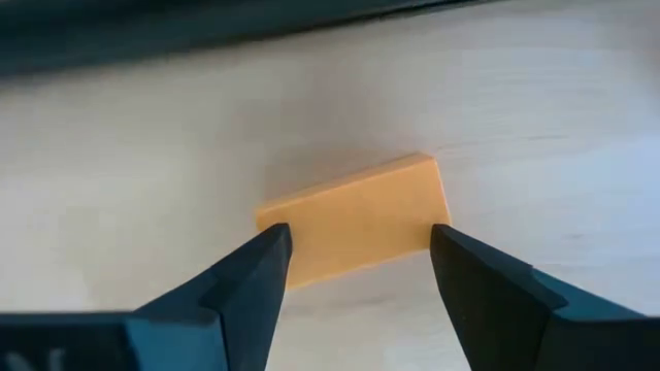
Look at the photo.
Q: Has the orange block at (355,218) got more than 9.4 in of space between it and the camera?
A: No
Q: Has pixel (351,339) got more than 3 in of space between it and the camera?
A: Yes
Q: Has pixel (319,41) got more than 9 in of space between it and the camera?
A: No
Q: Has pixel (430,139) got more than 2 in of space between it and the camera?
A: Yes
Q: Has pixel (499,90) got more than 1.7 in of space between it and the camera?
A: Yes
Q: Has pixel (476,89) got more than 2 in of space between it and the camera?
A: Yes
